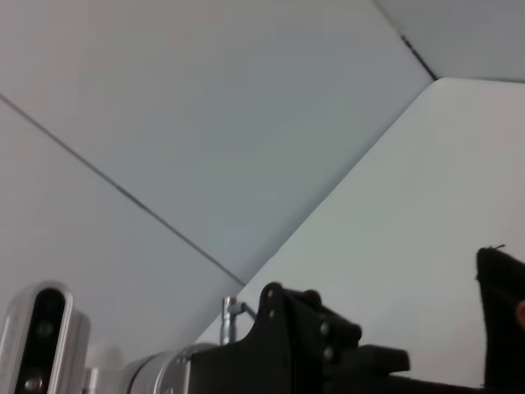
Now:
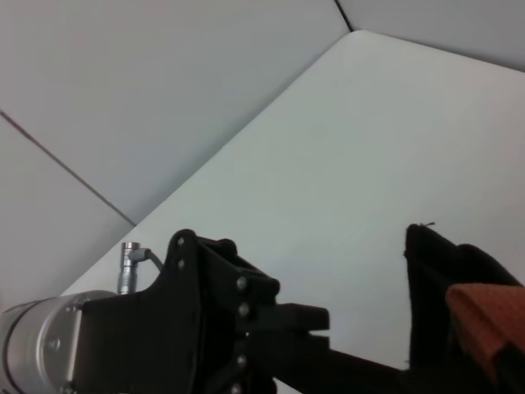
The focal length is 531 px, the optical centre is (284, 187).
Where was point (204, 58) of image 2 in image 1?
[294, 124]
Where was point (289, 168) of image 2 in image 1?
[383, 218]
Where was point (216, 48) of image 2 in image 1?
[305, 113]
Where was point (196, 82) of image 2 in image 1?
[289, 146]
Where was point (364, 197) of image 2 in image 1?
[460, 240]
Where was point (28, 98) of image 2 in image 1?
[145, 177]
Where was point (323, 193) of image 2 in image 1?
[417, 239]
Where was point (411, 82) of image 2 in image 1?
[499, 121]
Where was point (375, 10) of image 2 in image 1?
[456, 57]
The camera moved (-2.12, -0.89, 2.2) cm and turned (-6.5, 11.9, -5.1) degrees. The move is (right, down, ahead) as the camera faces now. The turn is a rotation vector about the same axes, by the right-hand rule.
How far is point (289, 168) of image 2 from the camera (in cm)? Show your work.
Same point in image 1: (383, 218)
Lens distortion: small
With the camera's turn undone = (383, 218) rotated by (6.5, -11.9, 5.1) degrees = (271, 161)
Disparity in x = 271 - 289 = -18 px
Pixels from centre = 271 - 284 = -13 px
Depth = (focal length * move right - pixels from centre * move ahead) / disparity = (531 * (-2.12) - (-13) * 2.2) / (-18) = (-1125.72 - (-28.6)) / (-18) = -1097.12 / (-18) = 61.0 cm
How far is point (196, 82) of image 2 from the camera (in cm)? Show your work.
Same point in image 1: (289, 146)
Lens distortion: small
With the camera's turn undone = (289, 146) rotated by (6.5, -11.9, 5.1) degrees = (183, 79)
Disparity in x = 183 - 196 = -13 px
Pixels from centre = 183 - 284 = -101 px
Depth = (focal length * move right - pixels from centre * move ahead) / disparity = (531 * (-2.12) - (-101) * 2.2) / (-13) = (-1125.72 - (-222.2)) / (-13) = -903.52 / (-13) = 69.5 cm
